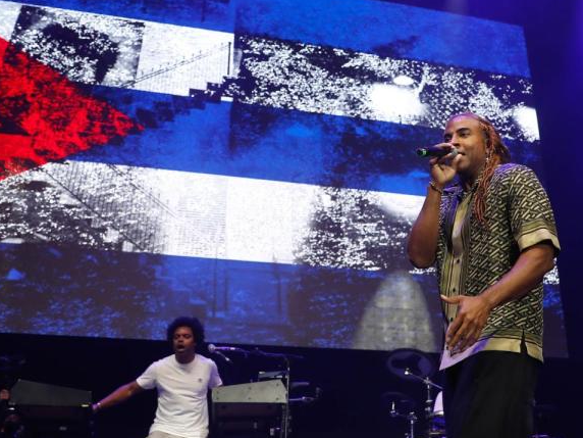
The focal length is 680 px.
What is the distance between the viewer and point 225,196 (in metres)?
6.09

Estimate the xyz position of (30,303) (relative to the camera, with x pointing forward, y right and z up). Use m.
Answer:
(5.62, -2.10, -0.68)

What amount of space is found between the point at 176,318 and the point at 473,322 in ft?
14.2

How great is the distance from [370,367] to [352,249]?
4.66ft

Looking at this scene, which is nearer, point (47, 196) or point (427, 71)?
point (47, 196)

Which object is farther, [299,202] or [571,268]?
[571,268]

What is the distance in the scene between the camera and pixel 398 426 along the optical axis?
6.86 m

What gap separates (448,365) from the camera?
1.96 meters

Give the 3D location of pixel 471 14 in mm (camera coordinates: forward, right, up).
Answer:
(7794, 2093, 2370)

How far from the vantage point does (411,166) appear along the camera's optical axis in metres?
6.59

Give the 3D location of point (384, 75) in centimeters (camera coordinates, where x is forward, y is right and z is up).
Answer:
(689, 96, 147)

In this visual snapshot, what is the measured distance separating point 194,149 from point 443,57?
2.89 meters

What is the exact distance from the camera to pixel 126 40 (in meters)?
6.49

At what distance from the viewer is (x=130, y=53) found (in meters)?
6.44

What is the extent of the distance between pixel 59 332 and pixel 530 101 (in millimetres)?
5205

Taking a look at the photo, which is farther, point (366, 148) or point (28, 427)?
point (366, 148)

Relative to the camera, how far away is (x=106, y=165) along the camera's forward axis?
6000mm

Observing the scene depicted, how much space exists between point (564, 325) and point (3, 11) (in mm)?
6110

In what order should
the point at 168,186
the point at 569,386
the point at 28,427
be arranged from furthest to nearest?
the point at 569,386, the point at 168,186, the point at 28,427

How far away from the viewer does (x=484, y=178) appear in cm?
223

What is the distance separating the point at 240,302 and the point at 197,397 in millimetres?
855

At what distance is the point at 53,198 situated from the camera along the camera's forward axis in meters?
5.83

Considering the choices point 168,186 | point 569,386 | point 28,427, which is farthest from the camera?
point 569,386
